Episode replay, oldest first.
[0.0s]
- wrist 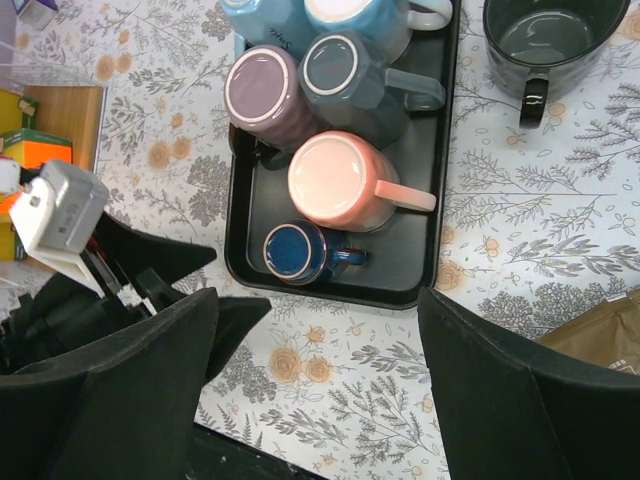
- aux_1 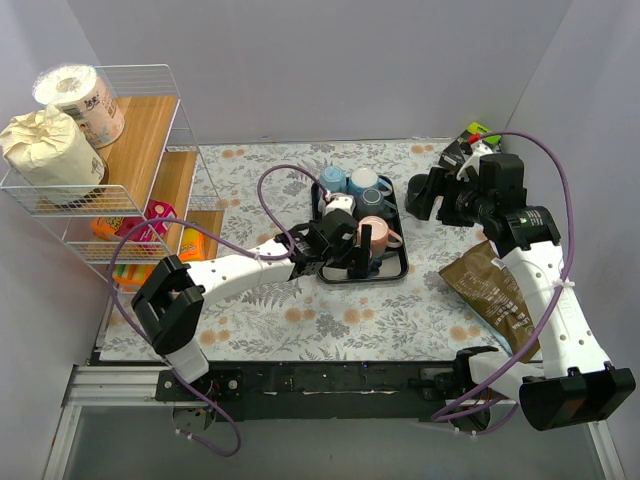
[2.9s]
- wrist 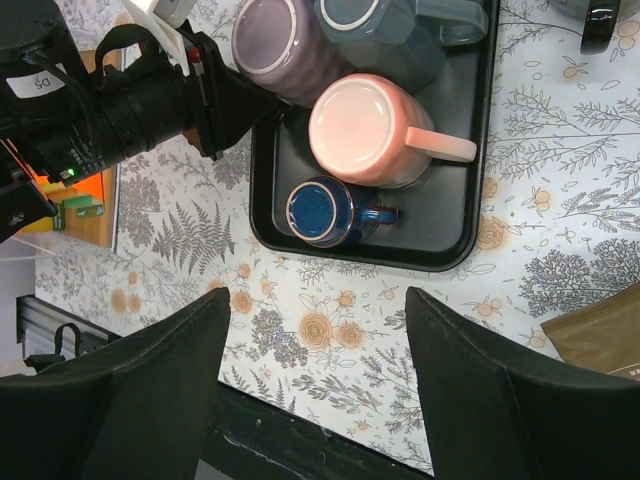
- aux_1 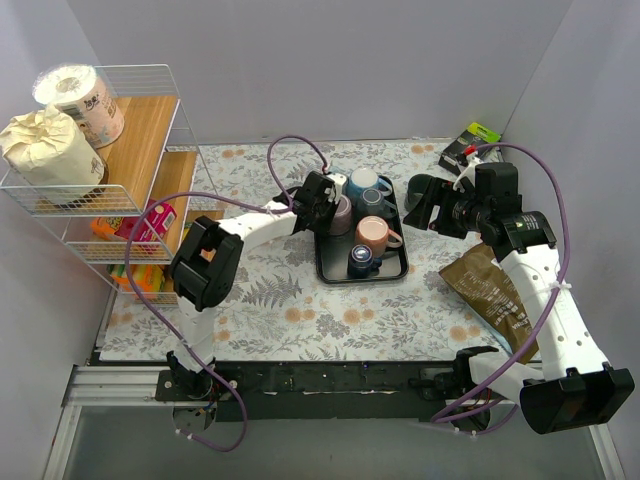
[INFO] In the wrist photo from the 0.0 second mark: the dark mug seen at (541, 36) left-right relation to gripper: right
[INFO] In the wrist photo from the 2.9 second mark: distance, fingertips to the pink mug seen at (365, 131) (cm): 18.1
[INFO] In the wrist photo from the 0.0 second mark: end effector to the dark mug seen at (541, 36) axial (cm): 27.9
